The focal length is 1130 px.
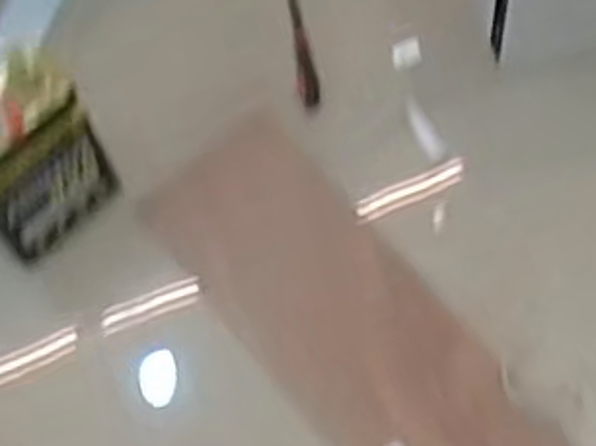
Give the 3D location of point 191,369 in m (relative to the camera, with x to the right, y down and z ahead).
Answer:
(-0.131, 0.180, 1.396)

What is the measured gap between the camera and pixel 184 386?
1.395 meters

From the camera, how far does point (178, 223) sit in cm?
144.0

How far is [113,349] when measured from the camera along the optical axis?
140.2 cm

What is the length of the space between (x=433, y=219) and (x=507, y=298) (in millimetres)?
139

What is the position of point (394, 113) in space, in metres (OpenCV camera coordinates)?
(0.124, -0.140, 1.446)

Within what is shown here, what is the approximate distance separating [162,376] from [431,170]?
422mm

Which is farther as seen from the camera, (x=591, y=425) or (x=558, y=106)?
(x=558, y=106)

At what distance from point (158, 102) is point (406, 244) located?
0.375 meters

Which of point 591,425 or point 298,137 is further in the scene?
point 298,137

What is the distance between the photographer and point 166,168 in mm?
1456

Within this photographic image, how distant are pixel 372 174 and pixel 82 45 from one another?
1.398 feet

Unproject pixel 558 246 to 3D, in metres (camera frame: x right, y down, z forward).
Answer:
(0.320, 0.029, 1.373)

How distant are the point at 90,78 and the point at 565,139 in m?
0.622

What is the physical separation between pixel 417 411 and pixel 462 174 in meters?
0.306

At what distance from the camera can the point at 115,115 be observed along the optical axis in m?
1.471

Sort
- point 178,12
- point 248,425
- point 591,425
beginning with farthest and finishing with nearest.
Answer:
1. point 178,12
2. point 248,425
3. point 591,425

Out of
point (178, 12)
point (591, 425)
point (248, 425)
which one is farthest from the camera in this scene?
point (178, 12)

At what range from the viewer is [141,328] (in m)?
1.412

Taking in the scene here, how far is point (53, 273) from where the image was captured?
1.414m

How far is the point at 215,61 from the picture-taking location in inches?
59.64

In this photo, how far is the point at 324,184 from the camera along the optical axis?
144.5cm

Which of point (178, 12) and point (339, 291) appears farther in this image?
point (178, 12)
